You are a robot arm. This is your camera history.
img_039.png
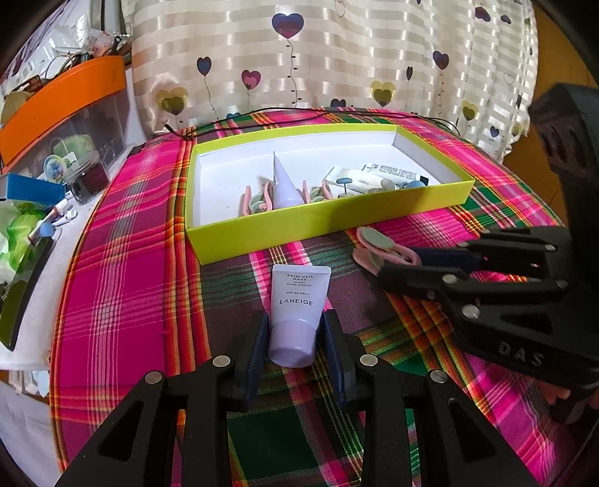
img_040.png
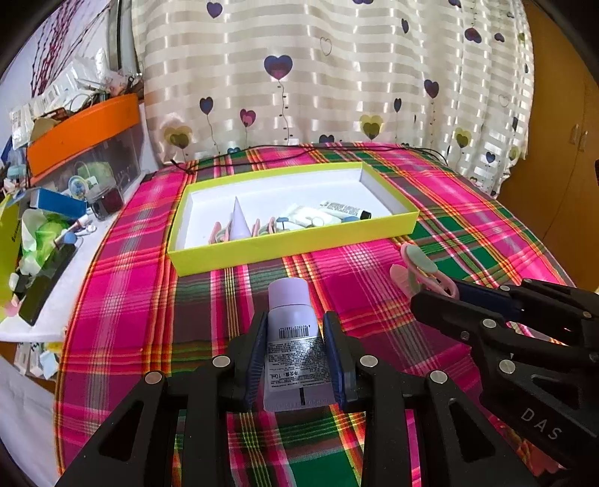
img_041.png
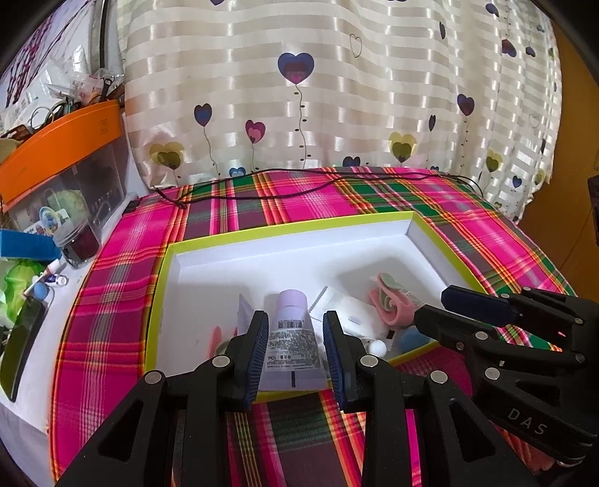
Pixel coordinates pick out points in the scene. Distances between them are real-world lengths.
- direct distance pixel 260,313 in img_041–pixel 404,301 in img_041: 11.6 cm
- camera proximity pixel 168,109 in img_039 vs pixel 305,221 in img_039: pixel 305,221 in img_039
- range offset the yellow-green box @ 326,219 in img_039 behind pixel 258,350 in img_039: 7.3 cm
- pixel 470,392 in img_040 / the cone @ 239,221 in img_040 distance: 27.2 cm
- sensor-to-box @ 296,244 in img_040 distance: 23.0 cm
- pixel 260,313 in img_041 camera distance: 11.4 cm
